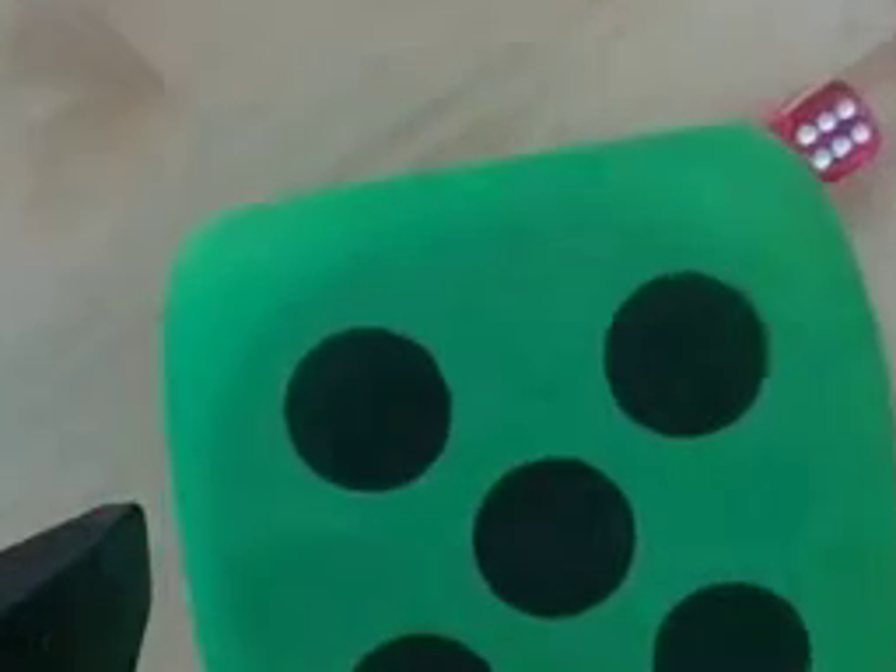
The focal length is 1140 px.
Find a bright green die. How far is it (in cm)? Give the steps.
Pixel: (533, 512)
Edge pixels: (191, 578), (895, 460)
Apparent size = sqrt((895 - 191)^2 + (578 - 460)^2) = 714 px
Actual size: about 7.4 cm
Depth = focal length * actual size / apparent size = 1140 * 7.4 / 714 = 11.8 cm
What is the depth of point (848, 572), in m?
0.118
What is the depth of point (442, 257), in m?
0.114
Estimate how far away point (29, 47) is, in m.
0.186
